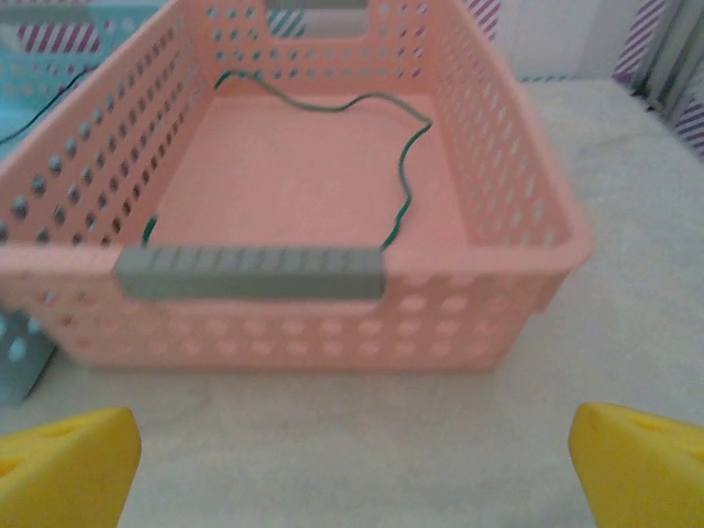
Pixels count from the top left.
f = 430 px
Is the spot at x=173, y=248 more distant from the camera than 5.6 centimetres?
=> yes
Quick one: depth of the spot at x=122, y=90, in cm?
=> Maybe 24.0 centimetres.
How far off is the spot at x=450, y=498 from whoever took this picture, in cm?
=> It's 15.7 centimetres away.
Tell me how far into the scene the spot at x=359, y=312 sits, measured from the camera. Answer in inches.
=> 6.0 inches, roughly.
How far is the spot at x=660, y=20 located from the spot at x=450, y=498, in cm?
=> It comes to 46.0 centimetres.
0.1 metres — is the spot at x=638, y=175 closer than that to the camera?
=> no
